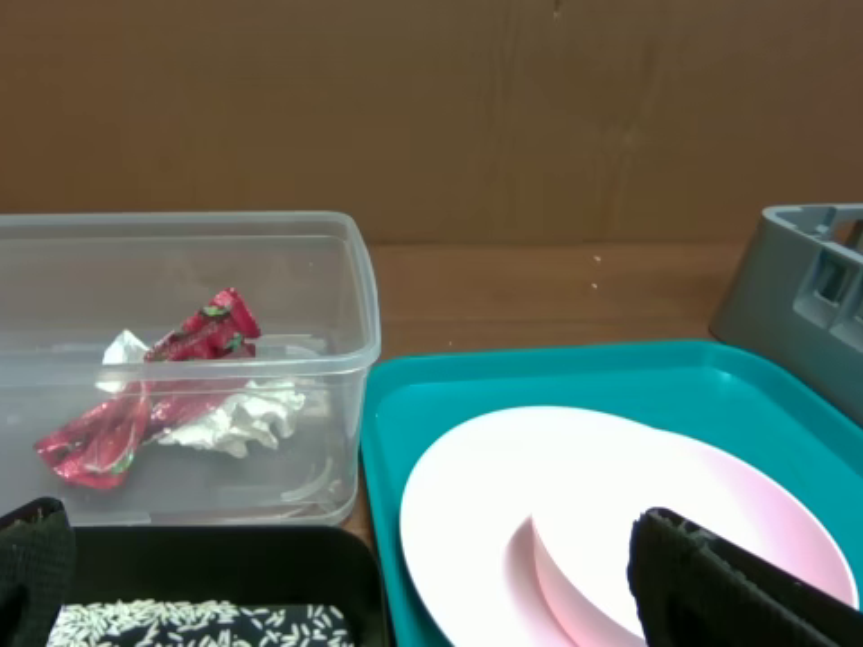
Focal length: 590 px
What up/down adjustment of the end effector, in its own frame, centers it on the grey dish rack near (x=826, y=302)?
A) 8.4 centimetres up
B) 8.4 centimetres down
B) 8.4 centimetres down
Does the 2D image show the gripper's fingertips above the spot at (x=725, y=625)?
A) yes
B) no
A) yes
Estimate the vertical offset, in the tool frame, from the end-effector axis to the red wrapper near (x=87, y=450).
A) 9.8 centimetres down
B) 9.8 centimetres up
A) 9.8 centimetres down
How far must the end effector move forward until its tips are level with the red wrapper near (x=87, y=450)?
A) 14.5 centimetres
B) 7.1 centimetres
A) 14.5 centimetres
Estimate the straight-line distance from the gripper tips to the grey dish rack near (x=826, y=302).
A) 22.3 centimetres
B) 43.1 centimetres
B) 43.1 centimetres
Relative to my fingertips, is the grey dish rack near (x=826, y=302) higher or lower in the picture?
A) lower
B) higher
B) higher
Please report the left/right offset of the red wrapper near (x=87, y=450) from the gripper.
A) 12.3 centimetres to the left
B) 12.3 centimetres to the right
A) 12.3 centimetres to the left
